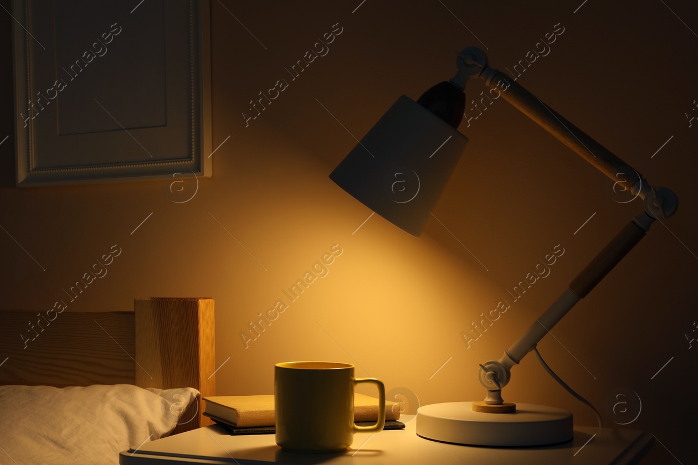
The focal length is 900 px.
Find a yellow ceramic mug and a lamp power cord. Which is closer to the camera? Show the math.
Yellow ceramic mug: at (319, 406), depth ≈ 91.9 cm
Lamp power cord: at (569, 388), depth ≈ 101.4 cm
Compare the depths: 91.9 < 101.4
Answer: yellow ceramic mug
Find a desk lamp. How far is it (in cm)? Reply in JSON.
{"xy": [430, 168], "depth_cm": 93.2}
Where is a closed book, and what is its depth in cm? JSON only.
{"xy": [266, 410], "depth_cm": 104.2}
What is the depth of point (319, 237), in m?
1.262
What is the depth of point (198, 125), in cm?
131.4
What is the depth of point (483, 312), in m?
1.176
